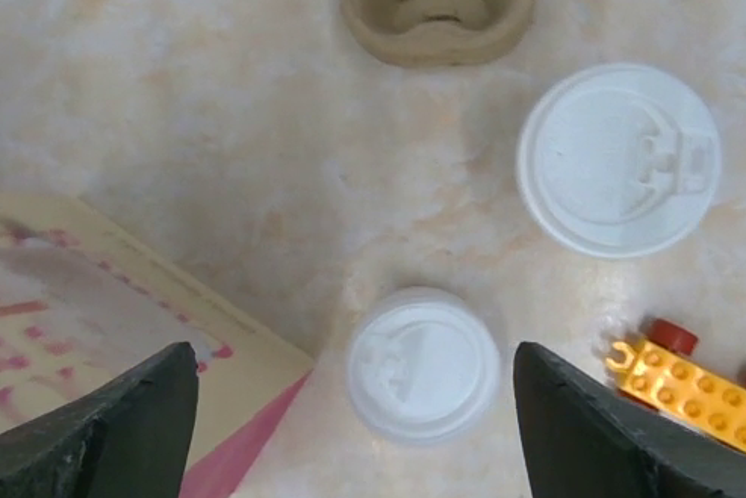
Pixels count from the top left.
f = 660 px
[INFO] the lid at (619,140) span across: 8.5 cm
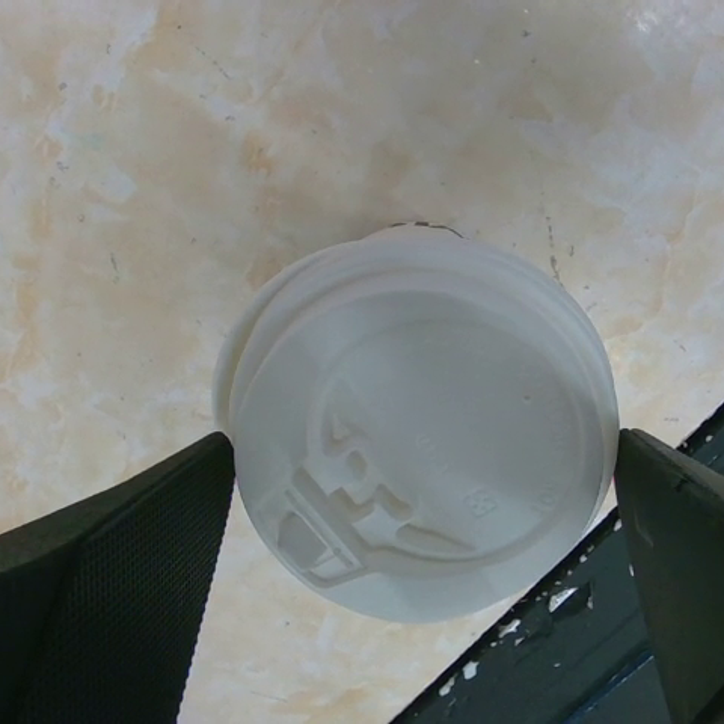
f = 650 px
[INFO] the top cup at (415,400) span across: 8.2 cm
